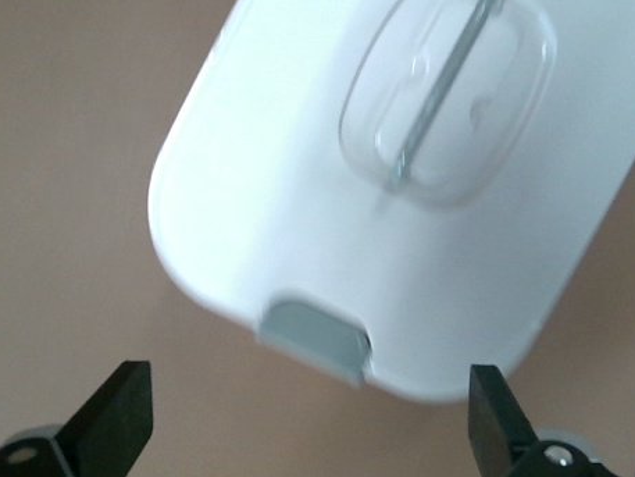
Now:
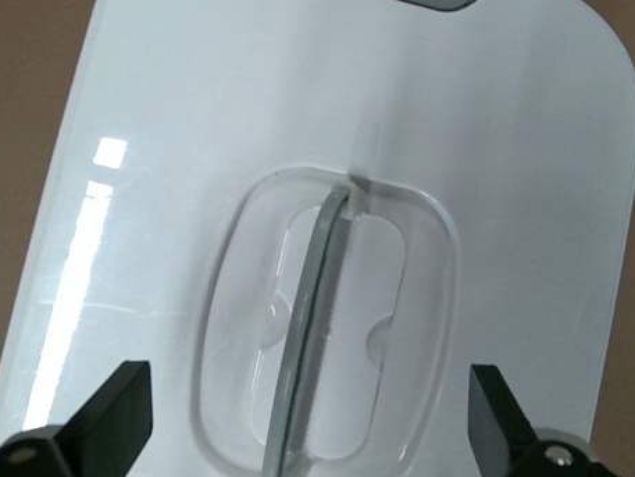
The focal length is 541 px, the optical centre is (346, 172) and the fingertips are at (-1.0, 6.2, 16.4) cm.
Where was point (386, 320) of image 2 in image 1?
[488, 99]
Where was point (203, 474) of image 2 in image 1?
[336, 161]
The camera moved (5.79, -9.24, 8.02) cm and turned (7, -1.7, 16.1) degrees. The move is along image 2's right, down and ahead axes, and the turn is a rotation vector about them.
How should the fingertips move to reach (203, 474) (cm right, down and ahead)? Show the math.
Same point in image 1: (336, 161)
Lens distortion: small
Corrected for the turn = (336, 161) rotated by (-7, 1.7, -16.1) degrees = (358, 227)
Parallax in y = 227 - 474 = -247 px
Pixels from centre = 227 - 172 = 55 px
Depth = (focal length · move down - pixels from centre · move ahead) / parallax = (541 · (-9.24) - 55 · 8.02) / (-247) = (-4998.84 - 441.1) / (-247) = -5439.94 / (-247) = 22.0 cm
Right of the camera = (x - centre x) · depth / focal length = (203 - 346) · 22.0 / 541 = -5.8 cm
Down from the camera = (y - centre y) · depth / focal length = (474 - 172) · 22.0 / 541 = 12.3 cm
From the fingertips = (right, down, depth) - fingertips = (-5.8, 12.3, 22.0) - (-1.0, 6.2, 16.4) = (-4.8, 6.1, 5.6) cm
Between the fingers? no
